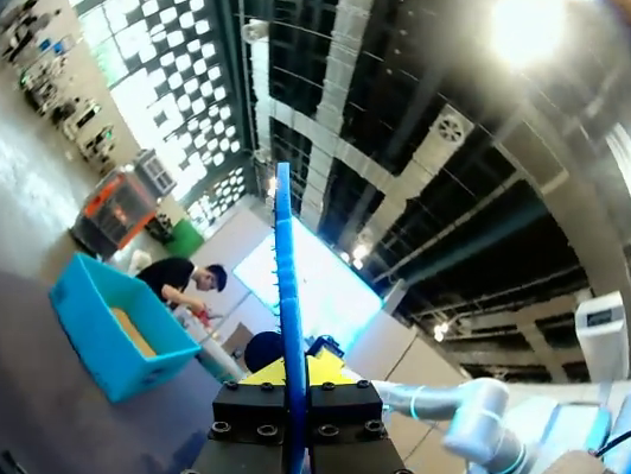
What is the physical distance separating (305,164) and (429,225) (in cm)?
380.9

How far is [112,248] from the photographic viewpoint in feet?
7.999

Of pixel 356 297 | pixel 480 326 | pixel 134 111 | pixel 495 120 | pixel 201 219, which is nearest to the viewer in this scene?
pixel 356 297

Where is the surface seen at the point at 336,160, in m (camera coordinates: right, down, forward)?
(0.545, -1.965, 6.274)

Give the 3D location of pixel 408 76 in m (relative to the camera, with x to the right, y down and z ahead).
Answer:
(1.766, -3.039, 3.786)

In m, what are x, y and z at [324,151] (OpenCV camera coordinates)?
(0.239, -2.162, 6.093)

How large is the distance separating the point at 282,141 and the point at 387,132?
3374 millimetres

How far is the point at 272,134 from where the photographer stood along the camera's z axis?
7.194 meters

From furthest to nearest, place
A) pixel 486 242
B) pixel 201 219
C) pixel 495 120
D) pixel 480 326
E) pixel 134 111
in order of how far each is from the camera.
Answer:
1. pixel 201 219
2. pixel 480 326
3. pixel 134 111
4. pixel 486 242
5. pixel 495 120

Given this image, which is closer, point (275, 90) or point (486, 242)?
point (486, 242)

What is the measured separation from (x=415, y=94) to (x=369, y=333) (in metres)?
4.147

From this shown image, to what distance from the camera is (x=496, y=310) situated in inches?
201.93

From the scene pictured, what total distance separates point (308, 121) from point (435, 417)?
6245 millimetres

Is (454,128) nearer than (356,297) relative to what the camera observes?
No

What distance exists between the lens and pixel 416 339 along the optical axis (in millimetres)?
2085

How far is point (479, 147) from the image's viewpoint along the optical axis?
3.703m

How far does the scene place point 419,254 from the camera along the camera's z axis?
6230mm

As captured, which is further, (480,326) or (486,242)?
(480,326)

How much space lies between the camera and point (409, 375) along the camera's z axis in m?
1.948

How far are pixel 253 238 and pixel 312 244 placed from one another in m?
0.915

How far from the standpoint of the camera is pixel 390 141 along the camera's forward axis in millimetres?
4946

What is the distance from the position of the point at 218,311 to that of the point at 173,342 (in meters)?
1.350

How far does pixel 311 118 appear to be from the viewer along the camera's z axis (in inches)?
223.48
